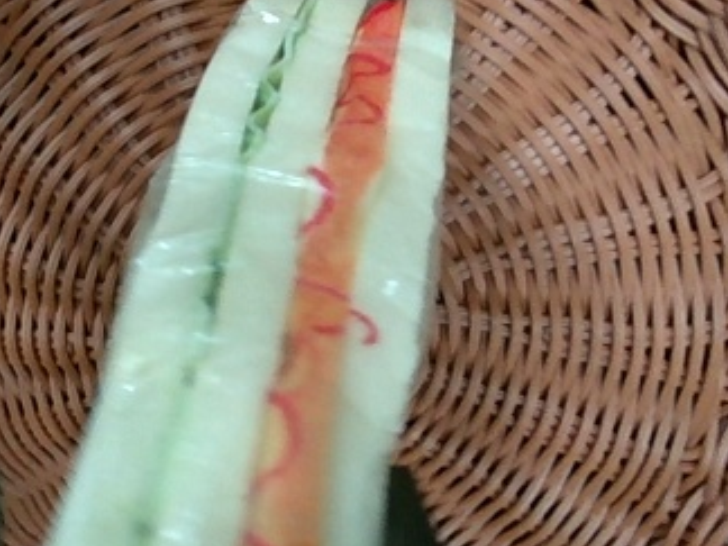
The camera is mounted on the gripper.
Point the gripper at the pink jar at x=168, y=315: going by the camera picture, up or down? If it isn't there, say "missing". missing
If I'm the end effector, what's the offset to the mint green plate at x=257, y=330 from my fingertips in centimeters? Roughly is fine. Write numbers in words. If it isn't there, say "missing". missing
